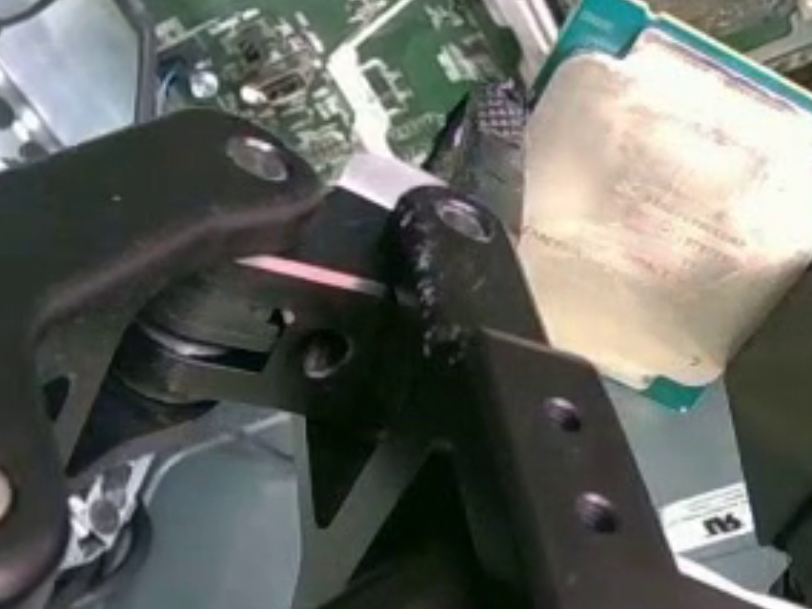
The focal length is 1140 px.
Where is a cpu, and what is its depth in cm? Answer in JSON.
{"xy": [684, 204], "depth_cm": 14.2}
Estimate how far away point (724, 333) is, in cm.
15.0
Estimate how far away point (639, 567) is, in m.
0.07
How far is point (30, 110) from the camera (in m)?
0.35
